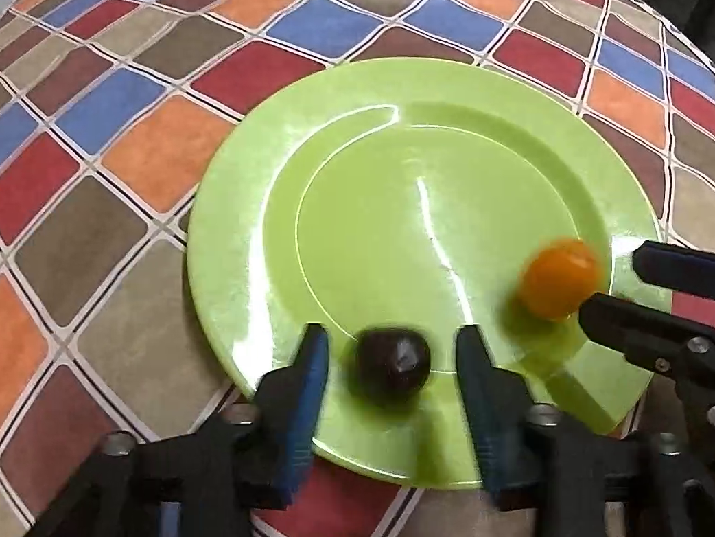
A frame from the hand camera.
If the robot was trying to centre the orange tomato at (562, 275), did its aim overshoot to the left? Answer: yes
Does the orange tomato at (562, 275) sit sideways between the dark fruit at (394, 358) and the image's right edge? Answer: yes
